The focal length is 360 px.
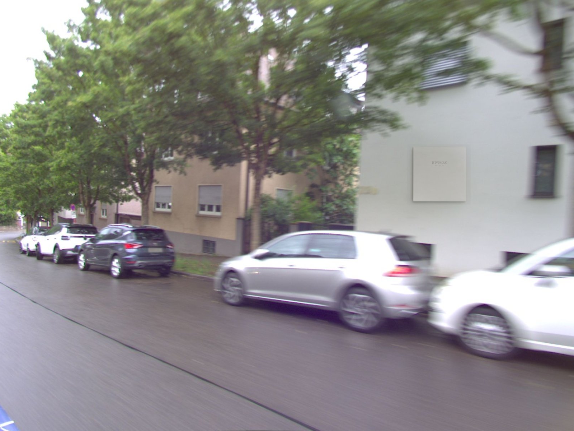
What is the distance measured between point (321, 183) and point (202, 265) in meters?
9.87

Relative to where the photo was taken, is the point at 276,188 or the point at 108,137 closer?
the point at 108,137

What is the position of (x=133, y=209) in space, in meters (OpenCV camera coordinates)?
(-12.28, -0.43, 27.94)

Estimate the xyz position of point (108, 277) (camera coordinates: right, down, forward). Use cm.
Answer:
(-528, 177, 1024)

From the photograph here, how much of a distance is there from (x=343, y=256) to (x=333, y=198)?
659 inches

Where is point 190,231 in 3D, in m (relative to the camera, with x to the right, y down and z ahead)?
(-5.16, 0.81, 18.74)

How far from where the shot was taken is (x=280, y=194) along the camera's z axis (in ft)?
52.5

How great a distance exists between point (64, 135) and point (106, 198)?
5.12 metres

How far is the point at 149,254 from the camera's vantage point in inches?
392

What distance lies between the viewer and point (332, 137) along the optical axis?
8.77 metres

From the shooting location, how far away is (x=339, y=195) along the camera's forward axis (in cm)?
1895

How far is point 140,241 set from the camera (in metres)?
9.87

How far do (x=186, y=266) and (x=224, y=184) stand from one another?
5405 mm

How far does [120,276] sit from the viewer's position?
971cm

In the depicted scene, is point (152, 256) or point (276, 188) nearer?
point (152, 256)

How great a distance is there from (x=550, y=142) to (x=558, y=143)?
0.15 metres

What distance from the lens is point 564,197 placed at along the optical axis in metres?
8.89

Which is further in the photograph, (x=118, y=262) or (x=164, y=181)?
(x=164, y=181)

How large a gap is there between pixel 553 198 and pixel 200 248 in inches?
558

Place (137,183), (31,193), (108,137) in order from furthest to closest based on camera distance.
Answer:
1. (31,193)
2. (137,183)
3. (108,137)

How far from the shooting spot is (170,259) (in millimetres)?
10393

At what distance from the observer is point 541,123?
30.1ft

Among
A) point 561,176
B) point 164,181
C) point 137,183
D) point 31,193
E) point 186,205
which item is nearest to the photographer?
point 561,176
